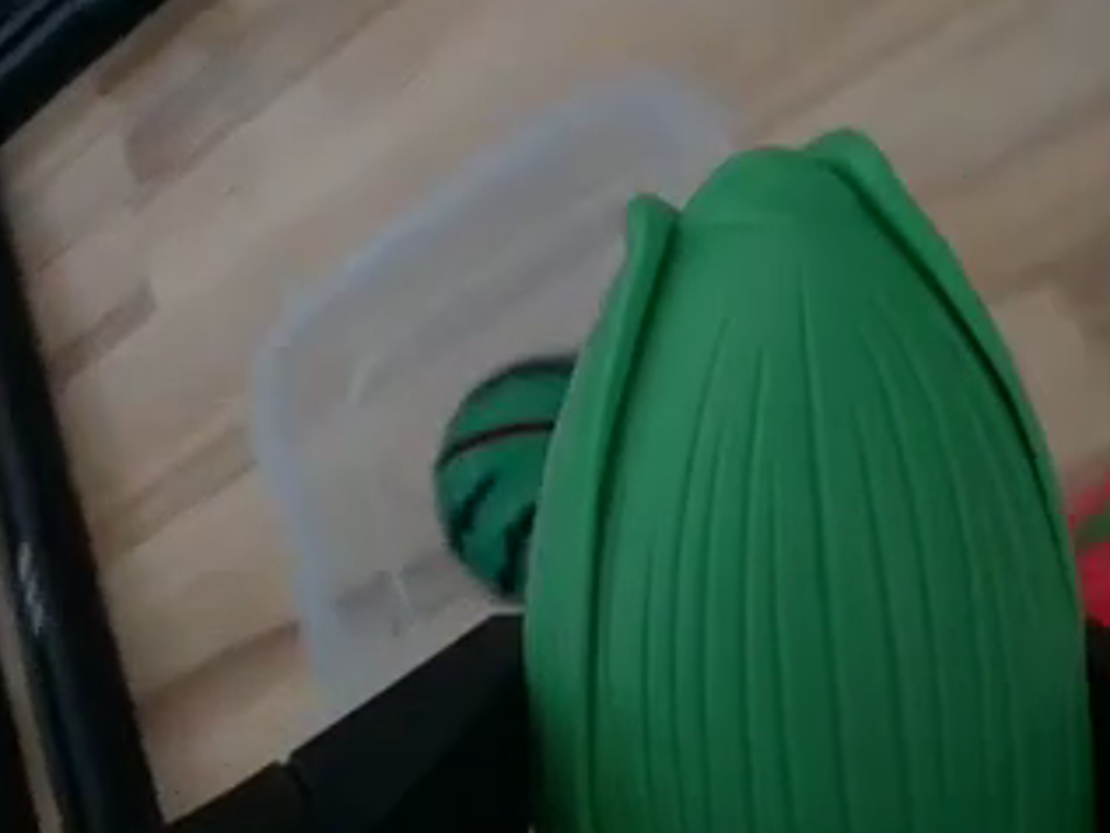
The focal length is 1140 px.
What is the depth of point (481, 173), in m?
0.332
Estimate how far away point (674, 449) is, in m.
0.088
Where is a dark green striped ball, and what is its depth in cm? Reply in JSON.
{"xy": [509, 414], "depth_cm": 28.8}
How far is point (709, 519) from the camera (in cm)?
8.6
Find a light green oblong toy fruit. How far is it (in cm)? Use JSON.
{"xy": [810, 670], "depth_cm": 8.4}
